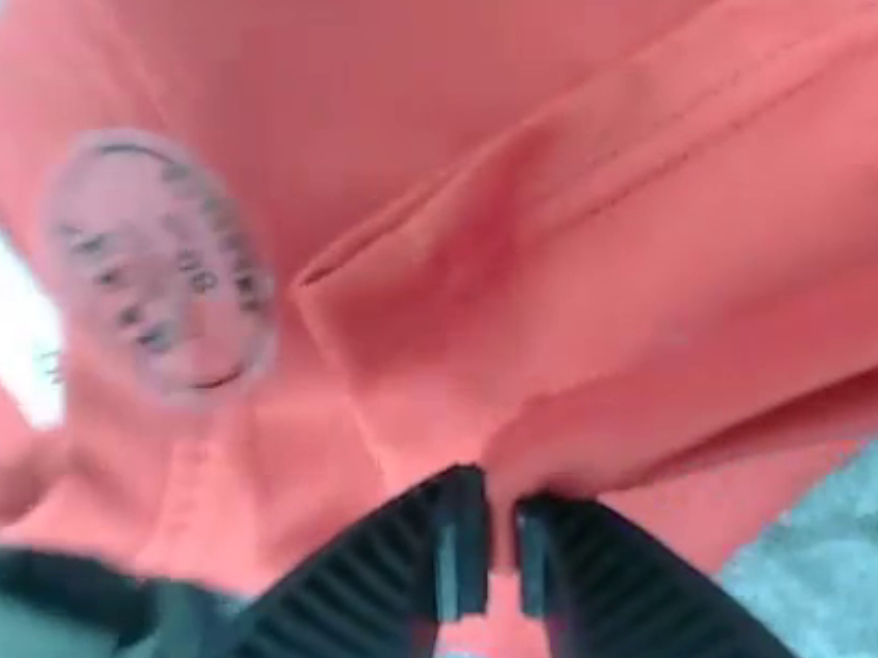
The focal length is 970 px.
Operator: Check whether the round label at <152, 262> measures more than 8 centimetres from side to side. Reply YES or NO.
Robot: NO.
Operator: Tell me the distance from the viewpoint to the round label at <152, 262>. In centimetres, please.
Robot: 12.8 centimetres.
